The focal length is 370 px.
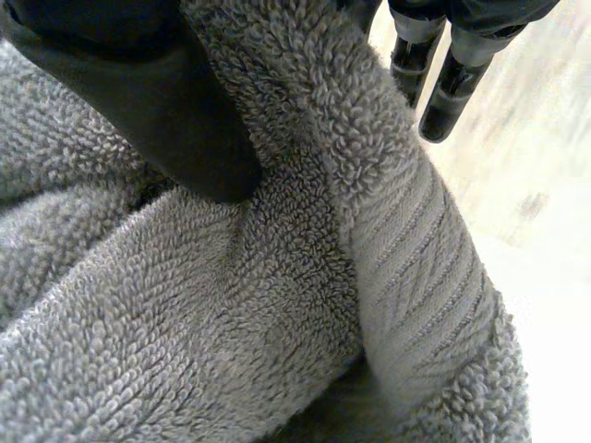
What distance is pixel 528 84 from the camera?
1.505ft

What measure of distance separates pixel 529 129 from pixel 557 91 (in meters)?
0.051

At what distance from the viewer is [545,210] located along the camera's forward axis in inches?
18.43

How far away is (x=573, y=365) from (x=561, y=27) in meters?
0.383

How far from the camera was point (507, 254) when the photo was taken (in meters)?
0.503

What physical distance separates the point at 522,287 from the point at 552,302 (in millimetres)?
36

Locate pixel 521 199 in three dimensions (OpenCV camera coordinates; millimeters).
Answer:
(306, -25, 483)

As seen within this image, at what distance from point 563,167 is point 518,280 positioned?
0.154 m

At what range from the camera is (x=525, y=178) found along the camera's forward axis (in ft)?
1.563

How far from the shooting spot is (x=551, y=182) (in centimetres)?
45.9

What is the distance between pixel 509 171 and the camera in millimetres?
486

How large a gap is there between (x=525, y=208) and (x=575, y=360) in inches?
7.98

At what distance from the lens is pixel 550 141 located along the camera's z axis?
45.4cm

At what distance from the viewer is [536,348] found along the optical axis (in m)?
0.355

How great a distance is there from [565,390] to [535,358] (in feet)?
0.111

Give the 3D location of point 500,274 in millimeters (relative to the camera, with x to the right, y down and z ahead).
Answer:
(280, 75, 485)

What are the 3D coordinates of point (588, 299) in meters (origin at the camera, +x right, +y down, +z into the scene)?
(0.373, 0.102, 0.454)

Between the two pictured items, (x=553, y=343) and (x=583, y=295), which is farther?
(x=583, y=295)

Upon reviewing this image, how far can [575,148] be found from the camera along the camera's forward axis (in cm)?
43.9
